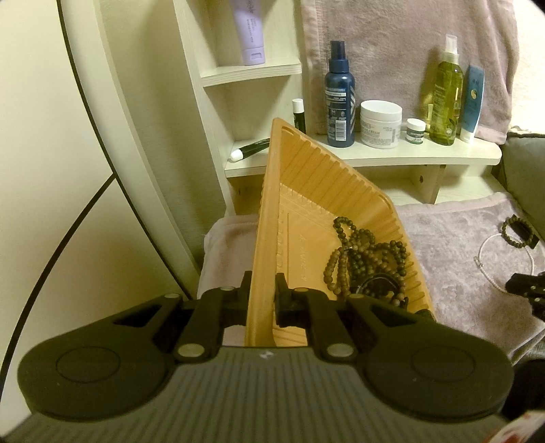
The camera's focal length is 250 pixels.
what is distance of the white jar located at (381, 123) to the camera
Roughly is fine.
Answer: ~12 inches
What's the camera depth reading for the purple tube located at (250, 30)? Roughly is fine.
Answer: ~9 inches
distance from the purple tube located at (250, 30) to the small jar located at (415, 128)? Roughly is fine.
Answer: ~11 inches
